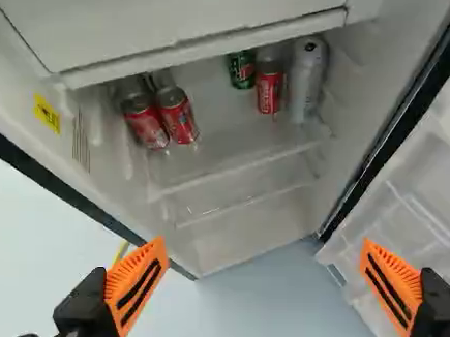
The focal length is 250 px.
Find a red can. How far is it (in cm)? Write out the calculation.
Location: (177, 115)
Endpoints: (168, 87), (186, 143)
Size in the image = sqrt((186 - 168)**2 + (143 - 87)**2) = 59 px
Physical size ~ 10.3 cm
Depth = focal length * physical size / size in the image = 250 * 10.3 / 59 = 43.6 cm
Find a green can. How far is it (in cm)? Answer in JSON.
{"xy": [242, 60], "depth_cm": 52.0}
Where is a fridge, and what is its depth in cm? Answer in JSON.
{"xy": [435, 153], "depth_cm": 27.9}
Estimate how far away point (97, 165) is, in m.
0.296
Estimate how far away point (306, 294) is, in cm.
73.2
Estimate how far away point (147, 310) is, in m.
0.708
